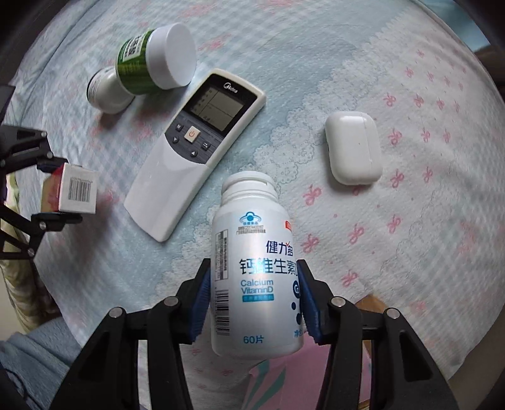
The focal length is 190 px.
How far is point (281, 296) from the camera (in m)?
0.084
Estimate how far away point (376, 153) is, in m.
0.120
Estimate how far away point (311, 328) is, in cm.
7.1
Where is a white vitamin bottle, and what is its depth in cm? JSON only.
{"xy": [252, 268], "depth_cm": 8.6}
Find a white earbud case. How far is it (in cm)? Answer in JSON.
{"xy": [351, 148], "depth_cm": 12.1}
